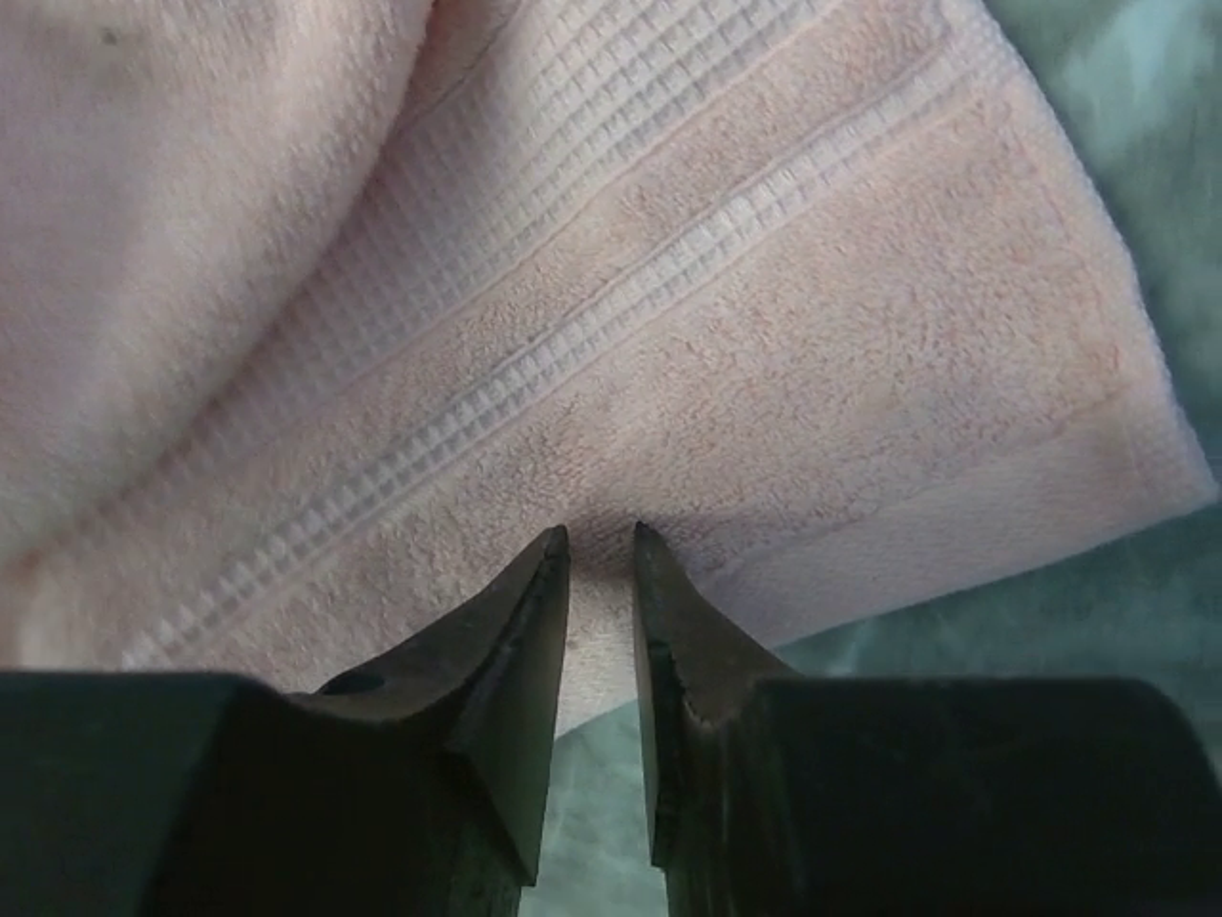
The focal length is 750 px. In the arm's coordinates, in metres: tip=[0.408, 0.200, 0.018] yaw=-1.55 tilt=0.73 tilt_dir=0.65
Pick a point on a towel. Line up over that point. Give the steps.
Towel: pixel (760, 277)
Going straight down, the gripper lands at: (599, 548)
Offset right in the image ≈ 0.031 m
Offset up in the image ≈ 0.054 m
Image right, in the arm's axes = (cos(yaw), sin(yaw)) = (cos(-1.55), sin(-1.55)) = (0.021, -1.000)
Image up, in the arm's axes = (-sin(yaw), cos(yaw)) = (1.000, 0.021)
Move = offset right × image right + offset up × image up = 0.031 × (0.021, -1.000) + 0.054 × (1.000, 0.021) = (0.055, -0.030) m
Target = tip + move = (0.408, 0.200) + (0.055, -0.030) = (0.463, 0.170) m
Distance to move = √(0.055² + (-0.030)²) = 0.063 m
Lined up before the move (within 0.02 m)? 0.063 ≥ 0.02, so no
